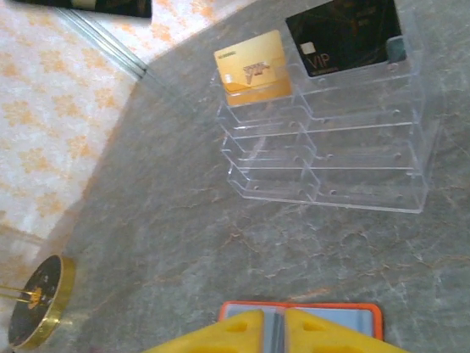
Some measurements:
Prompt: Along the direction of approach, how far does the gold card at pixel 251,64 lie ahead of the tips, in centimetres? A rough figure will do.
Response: 27

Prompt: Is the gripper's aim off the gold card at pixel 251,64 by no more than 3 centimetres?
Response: No.

